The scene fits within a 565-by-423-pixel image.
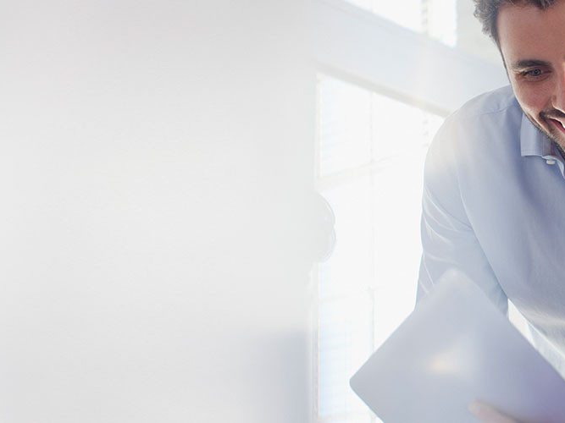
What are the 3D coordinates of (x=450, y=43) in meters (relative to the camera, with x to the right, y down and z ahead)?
(0.57, -0.58, 3.27)

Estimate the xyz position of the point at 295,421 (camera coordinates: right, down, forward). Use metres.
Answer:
(0.03, 0.54, 2.50)

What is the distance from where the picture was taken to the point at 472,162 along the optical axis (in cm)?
166

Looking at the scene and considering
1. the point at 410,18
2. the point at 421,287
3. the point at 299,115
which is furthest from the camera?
the point at 410,18

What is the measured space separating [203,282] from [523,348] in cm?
146

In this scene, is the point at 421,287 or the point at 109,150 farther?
the point at 109,150

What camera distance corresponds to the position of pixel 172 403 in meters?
2.30

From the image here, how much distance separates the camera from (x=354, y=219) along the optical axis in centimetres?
291

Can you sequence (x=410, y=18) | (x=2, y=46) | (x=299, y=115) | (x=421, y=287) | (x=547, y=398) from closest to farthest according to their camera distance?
(x=547, y=398)
(x=421, y=287)
(x=2, y=46)
(x=299, y=115)
(x=410, y=18)

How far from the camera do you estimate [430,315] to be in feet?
3.51

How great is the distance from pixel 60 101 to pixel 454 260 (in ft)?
3.25

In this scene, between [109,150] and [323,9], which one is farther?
[323,9]

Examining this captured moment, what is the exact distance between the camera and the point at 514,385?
105cm

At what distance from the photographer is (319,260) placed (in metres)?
2.63

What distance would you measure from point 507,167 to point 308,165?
105 centimetres

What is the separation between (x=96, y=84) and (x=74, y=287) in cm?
46

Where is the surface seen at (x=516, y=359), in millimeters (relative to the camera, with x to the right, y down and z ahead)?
(249, 159, 1008)

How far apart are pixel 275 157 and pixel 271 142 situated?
41mm

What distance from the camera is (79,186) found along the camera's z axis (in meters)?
2.21

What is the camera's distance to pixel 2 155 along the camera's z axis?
6.86 ft

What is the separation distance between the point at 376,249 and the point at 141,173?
2.92 ft

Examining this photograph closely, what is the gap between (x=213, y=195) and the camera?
242cm

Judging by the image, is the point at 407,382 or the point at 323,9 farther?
the point at 323,9
